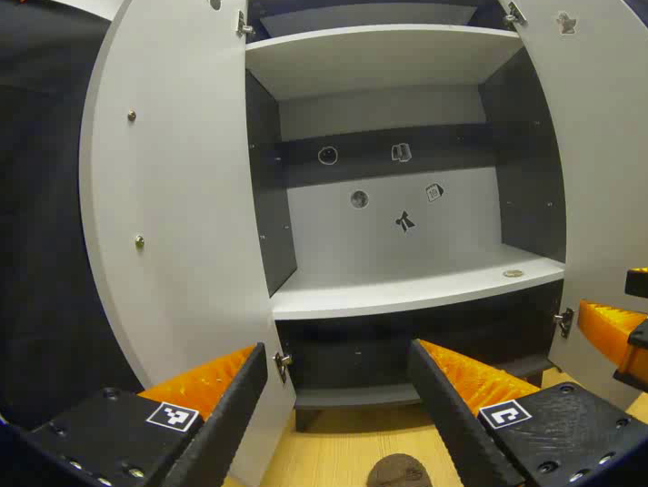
Between the surface at [103, 134] and the surface at [204, 260], which is further from where the shot was taken? Answer: The surface at [204, 260] is more distant.
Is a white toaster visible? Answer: No.
When you look at this picture and think about how far things are from the camera, which would you say is nearer, the surface at [319, 407] or the shoe cabinet seen at [393, 161]? Don't guess: give "N/A" if it isn't shown. Answer: The surface at [319, 407] is nearer the lens.
